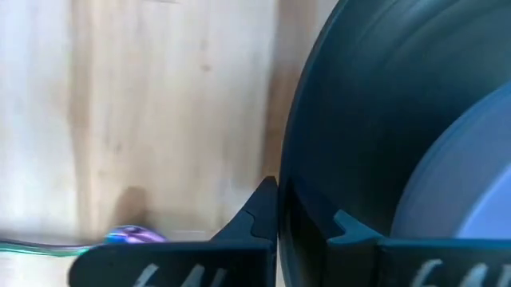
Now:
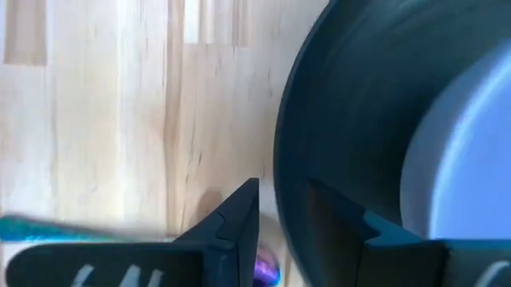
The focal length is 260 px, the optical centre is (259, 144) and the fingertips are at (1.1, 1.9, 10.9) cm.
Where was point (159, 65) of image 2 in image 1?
[61, 25]
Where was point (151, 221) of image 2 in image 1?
[59, 224]
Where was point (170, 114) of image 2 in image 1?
[78, 91]
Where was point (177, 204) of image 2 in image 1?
[91, 204]
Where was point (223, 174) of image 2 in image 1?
[146, 170]
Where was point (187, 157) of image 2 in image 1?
[101, 146]
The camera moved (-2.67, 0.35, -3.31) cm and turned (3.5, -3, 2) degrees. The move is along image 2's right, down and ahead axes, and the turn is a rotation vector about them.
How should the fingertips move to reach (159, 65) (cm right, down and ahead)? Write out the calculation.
In image 1: (61, 25)
Lens distortion: small
Without the rotation = (61, 25) rotated by (-3.5, 3, -2) degrees = (83, 54)
Shift in x = 83 - 159 = -76 px
Pixels from centre = 83 - 259 = -176 px
Depth = (focal length × move right - pixels from centre × move ahead) / shift = (260 × (-2.67) - (-176) × (-3.31)) / (-76) = (-694.2 - 582.56) / (-76) = -1276.76 / (-76) = 16.8 cm
Right of the camera = (x - centre x) × depth / focal length = (159 - 259) × 16.8 / 260 = -6.5 cm
Down from the camera = (y - centre y) × depth / focal length = (65 - 144) × 16.8 / 260 = -5.1 cm
From the fingertips = (right, down, depth) - fingertips = (-6.5, -5.1, 16.8) - (1.1, 1.9, 10.9) = (-7.6, -7.0, 5.9) cm
Between the fingers? no
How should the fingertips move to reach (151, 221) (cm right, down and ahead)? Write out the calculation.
In image 1: (59, 224)
Lens distortion: small
Without the rotation = (59, 224) rotated by (-3.5, 3, -2) degrees = (79, 245)
Shift in x = 79 - 151 = -72 px
Pixels from centre = 79 - 259 = -180 px
Depth = (focal length × move right - pixels from centre × move ahead) / shift = (260 × (-2.67) - (-180) × (-3.31)) / (-72) = (-694.2 - 595.8) / (-72) = -1290 / (-72) = 17.9 cm
Right of the camera = (x - centre x) × depth / focal length = (151 - 259) × 17.9 / 260 = -7.4 cm
Down from the camera = (y - centre y) × depth / focal length = (221 - 144) × 17.9 / 260 = 5.3 cm
From the fingertips = (right, down, depth) - fingertips = (-7.4, 5.3, 17.9) - (1.1, 1.9, 10.9) = (-8.5, 3.4, 7.0) cm
Between the fingers? no
